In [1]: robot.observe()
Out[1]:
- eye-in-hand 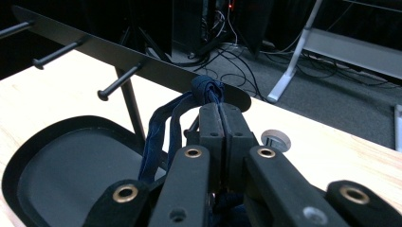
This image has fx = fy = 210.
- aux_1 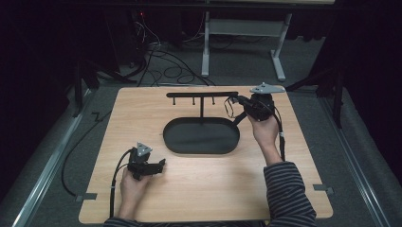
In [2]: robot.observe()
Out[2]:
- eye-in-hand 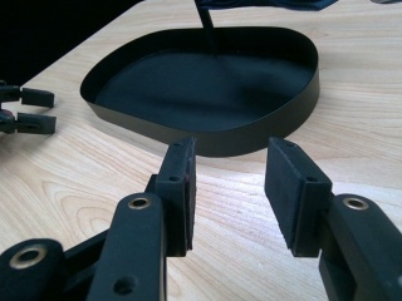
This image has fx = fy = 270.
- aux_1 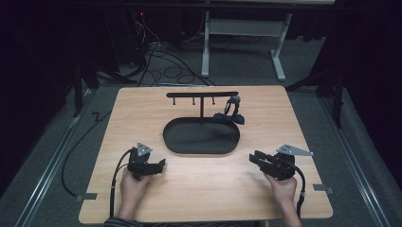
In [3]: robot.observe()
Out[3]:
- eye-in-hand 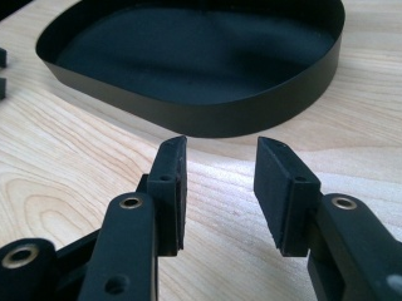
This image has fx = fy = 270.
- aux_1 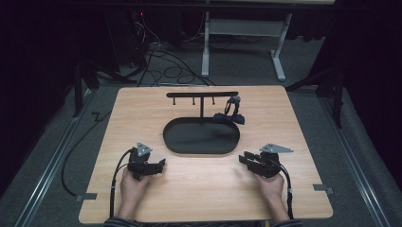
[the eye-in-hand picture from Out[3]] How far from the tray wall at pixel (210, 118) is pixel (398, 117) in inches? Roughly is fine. Approximately 4 in.
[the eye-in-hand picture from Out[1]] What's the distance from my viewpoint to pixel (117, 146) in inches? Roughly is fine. Approximately 13 in.
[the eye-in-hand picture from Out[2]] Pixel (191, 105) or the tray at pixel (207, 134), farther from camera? Pixel (191, 105).
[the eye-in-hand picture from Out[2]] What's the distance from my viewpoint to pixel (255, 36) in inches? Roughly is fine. Approximately 12 in.
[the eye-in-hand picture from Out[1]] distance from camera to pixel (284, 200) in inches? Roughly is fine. Approximately 2 in.
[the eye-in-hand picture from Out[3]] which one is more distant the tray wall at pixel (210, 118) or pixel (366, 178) The tray wall at pixel (210, 118).
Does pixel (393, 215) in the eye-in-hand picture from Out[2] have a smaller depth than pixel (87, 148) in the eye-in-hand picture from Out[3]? Yes.
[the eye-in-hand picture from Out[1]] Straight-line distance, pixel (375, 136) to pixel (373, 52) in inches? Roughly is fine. Approximately 20 in.
